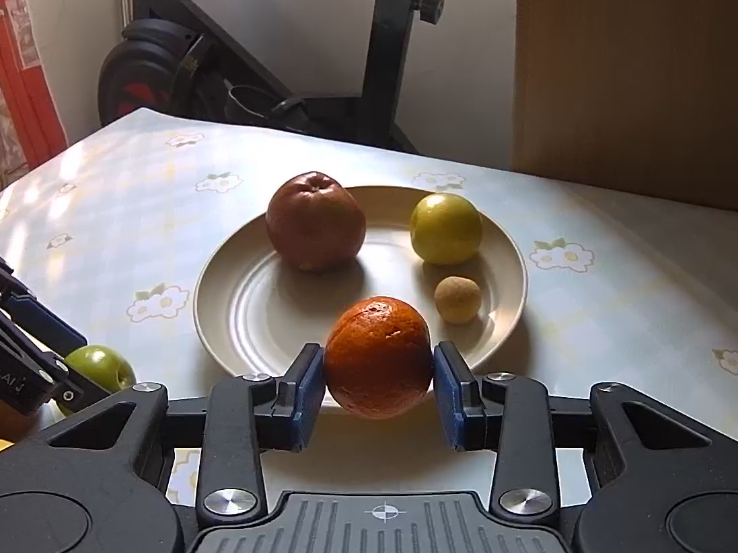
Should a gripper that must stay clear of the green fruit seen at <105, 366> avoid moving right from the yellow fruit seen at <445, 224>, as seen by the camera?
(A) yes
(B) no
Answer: (B)
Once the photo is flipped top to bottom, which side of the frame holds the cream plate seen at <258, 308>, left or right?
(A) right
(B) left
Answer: (B)
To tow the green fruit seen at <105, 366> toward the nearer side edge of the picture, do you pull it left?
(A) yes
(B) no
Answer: (A)
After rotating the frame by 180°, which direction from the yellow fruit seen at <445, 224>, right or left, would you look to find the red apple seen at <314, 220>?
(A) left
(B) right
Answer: (B)
